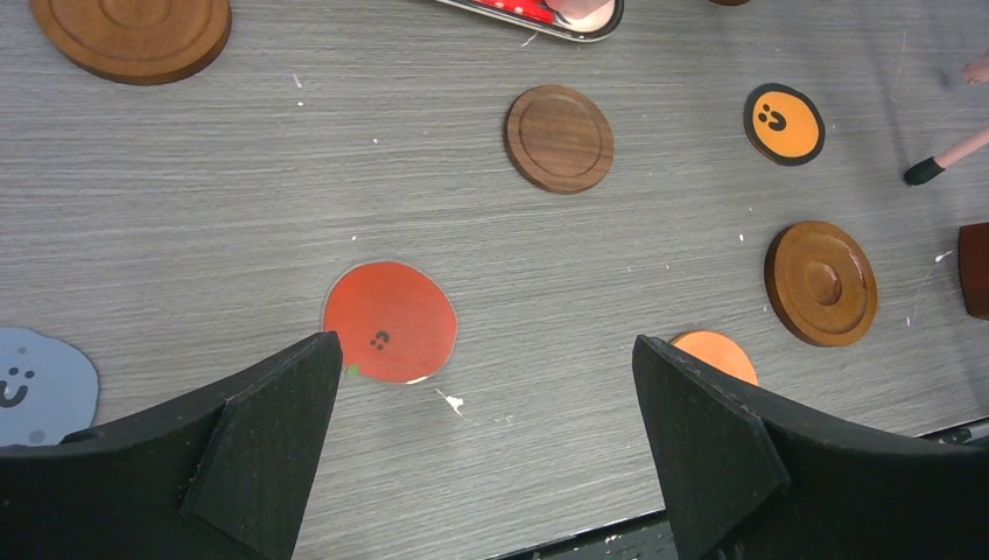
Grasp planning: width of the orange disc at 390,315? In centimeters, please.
8.6
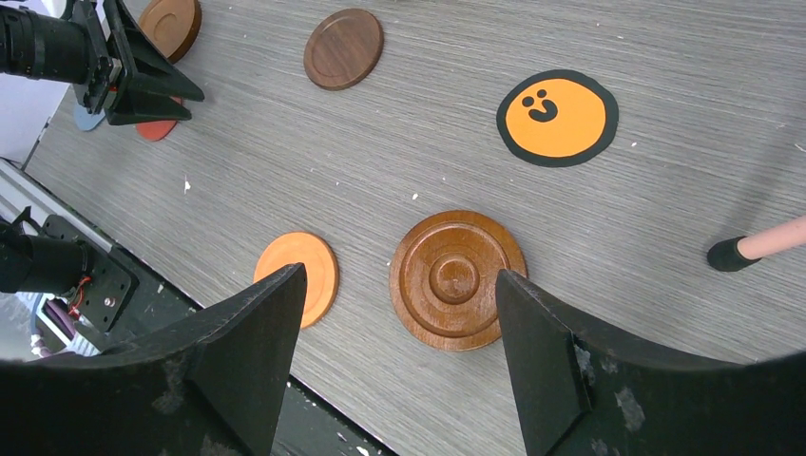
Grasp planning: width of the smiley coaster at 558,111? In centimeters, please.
9.2
